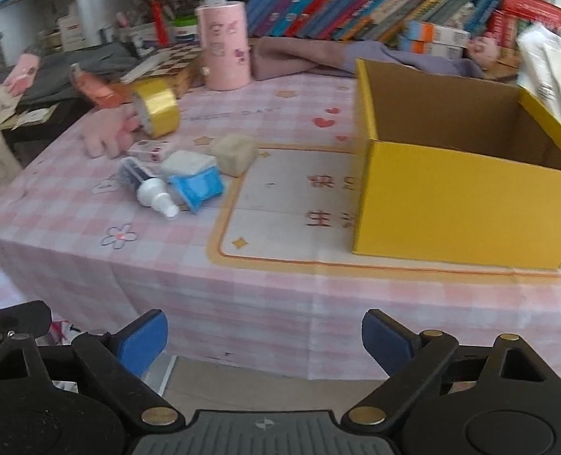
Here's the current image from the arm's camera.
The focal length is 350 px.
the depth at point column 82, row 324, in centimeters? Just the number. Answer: 44
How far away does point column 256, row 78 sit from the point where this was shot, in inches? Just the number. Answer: 25
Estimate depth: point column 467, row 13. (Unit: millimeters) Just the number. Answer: 629
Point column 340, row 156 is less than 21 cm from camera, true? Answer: no
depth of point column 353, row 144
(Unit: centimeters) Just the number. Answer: 43
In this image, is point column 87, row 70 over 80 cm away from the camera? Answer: no
